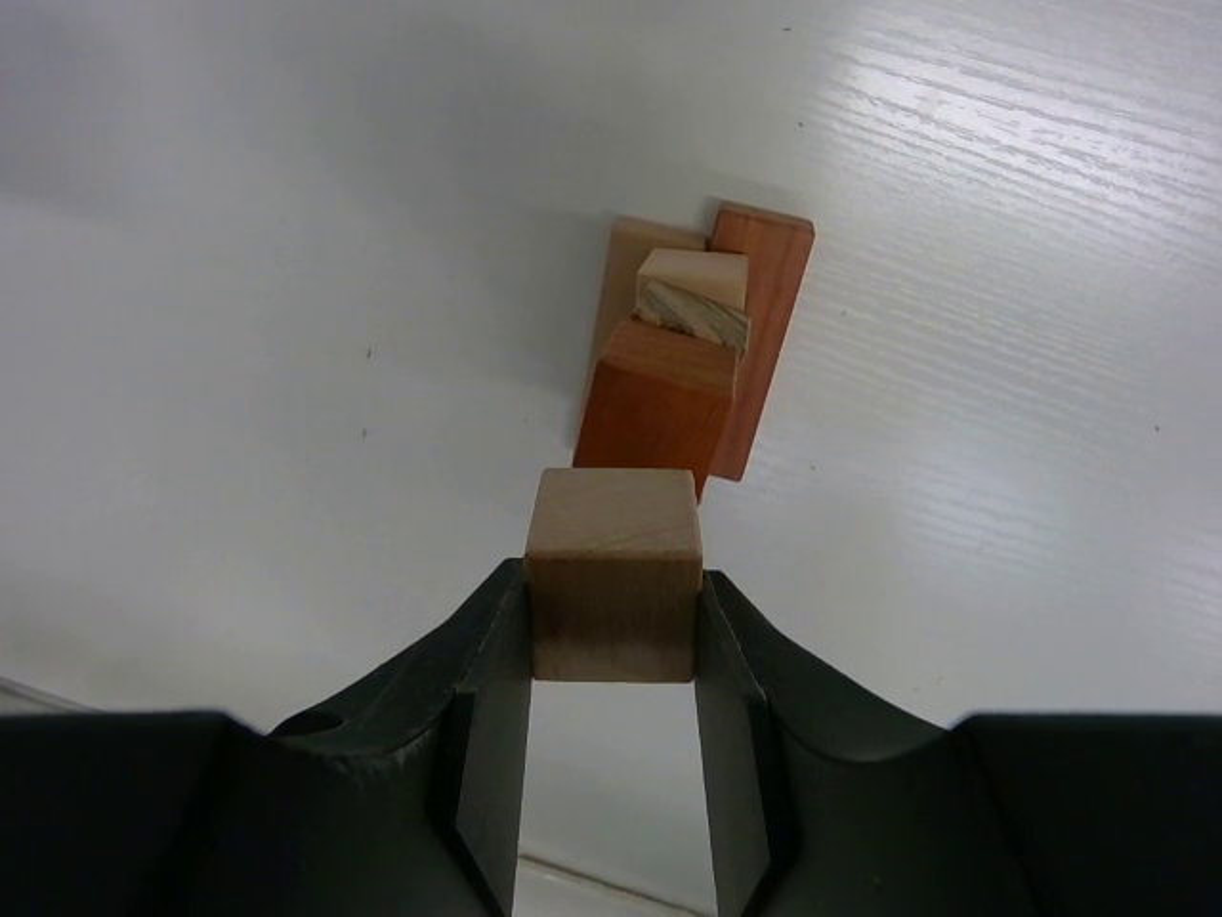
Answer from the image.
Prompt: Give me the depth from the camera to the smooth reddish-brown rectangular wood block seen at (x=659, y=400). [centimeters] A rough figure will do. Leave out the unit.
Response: 16

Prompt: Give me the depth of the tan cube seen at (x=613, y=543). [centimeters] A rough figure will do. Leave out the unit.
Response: 13

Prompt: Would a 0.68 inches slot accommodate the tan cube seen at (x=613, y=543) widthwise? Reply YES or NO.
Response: NO

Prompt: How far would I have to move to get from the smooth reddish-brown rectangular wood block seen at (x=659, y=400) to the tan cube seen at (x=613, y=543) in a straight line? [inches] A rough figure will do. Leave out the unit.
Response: 2

